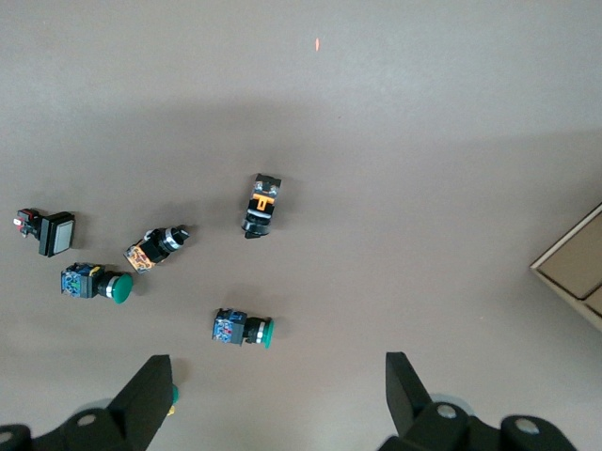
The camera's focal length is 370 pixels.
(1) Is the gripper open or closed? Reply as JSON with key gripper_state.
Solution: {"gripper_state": "open"}
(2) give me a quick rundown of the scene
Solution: Several small dark components, some with green caps and some with orange or blue labels, are scattered on a plain light grey surface. Black gripper fingers show along the bottom edge, and the corner of a tan box-like object sticks in at the right.
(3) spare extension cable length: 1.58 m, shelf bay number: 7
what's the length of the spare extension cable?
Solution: The spare extension cable is 1.58 m long.
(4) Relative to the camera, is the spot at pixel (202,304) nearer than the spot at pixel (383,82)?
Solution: no
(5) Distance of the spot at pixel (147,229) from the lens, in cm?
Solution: 46.1 cm
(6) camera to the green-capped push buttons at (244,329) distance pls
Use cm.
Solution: 48.2 cm
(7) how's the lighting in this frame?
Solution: Soft indoor light, some shadows
